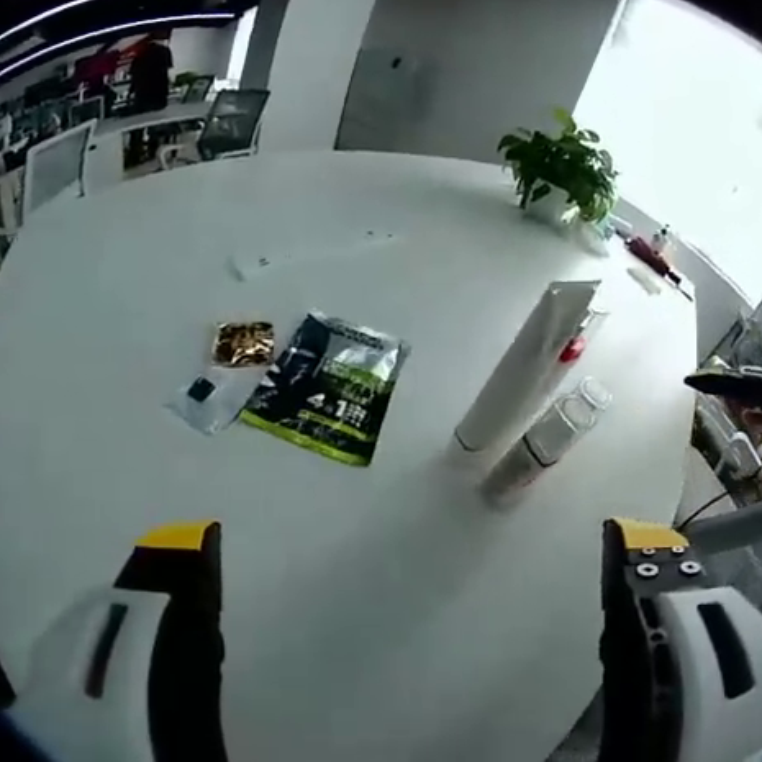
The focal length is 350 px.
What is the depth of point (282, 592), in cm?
18.3
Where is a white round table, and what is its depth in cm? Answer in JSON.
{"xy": [426, 598], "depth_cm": 20.5}
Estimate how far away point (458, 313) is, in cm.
44.7
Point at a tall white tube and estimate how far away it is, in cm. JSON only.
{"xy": [525, 369], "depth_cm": 20.2}
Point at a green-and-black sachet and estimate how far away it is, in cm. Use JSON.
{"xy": [325, 385], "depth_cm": 30.7}
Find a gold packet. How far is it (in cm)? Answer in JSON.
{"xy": [243, 343], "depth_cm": 31.3}
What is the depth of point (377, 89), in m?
2.507
